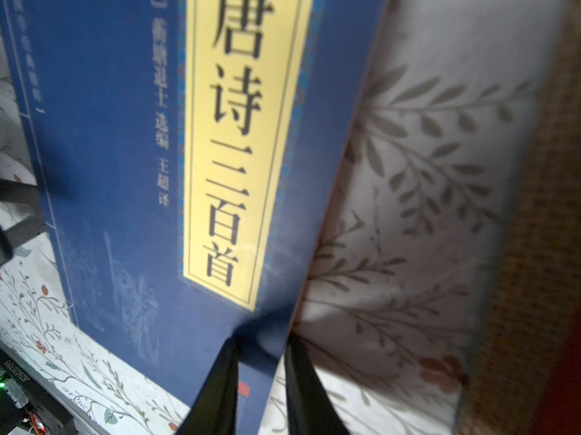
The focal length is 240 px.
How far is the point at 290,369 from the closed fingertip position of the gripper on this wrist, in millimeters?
19

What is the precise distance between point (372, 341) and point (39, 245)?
7.88 inches

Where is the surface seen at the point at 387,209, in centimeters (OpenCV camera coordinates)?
(2.6, -0.2, 7.0)

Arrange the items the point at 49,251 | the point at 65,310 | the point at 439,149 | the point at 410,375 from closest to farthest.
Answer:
the point at 439,149 < the point at 410,375 < the point at 49,251 < the point at 65,310

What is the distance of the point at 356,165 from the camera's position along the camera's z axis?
0.226 ft

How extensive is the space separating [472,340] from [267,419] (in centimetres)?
9.4

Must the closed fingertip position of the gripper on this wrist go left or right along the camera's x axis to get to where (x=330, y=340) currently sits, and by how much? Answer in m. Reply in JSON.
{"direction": "right", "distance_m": 0.023}

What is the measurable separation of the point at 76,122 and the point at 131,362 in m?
0.114

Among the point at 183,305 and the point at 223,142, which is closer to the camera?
the point at 223,142

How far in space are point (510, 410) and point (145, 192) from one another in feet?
0.409

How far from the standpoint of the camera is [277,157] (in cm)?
6.2

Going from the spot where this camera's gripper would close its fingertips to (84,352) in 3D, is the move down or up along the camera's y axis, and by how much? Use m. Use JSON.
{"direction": "down", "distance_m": 0.047}

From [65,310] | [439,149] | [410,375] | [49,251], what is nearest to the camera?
[439,149]

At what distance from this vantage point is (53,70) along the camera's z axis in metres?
0.073

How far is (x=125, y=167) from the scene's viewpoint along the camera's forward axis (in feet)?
0.256

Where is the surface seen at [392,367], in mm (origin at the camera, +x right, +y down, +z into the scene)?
(33, 46, 85)

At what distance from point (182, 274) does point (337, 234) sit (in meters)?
0.057

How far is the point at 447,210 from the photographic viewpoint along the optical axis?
6.5 centimetres

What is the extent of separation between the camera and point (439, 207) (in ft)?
0.215

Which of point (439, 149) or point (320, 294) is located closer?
point (439, 149)

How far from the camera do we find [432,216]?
2.63 inches

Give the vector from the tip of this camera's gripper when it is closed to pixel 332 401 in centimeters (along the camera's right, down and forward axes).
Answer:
(2.5, 1.8, 0.3)

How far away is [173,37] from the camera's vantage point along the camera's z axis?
0.193 feet

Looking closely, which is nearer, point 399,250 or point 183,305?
point 399,250

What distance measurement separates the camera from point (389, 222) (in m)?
0.071

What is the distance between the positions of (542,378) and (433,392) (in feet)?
0.088

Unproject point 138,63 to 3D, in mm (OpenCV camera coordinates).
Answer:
(-43, -41, 64)
